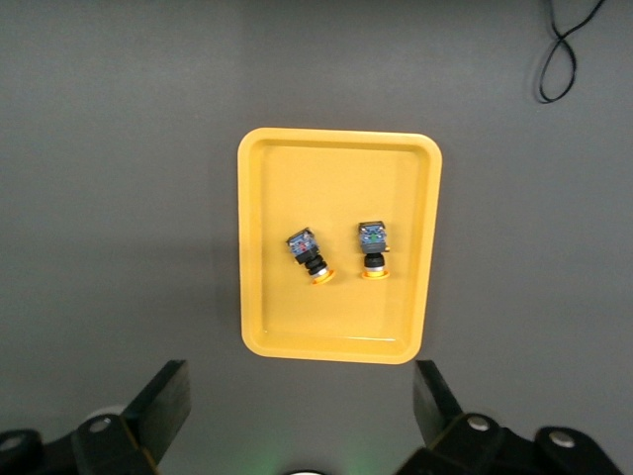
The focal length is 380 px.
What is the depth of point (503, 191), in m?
0.52
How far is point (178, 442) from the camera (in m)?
0.67
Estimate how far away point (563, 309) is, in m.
0.56
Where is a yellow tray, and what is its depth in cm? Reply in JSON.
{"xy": [323, 180], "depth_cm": 53.2}
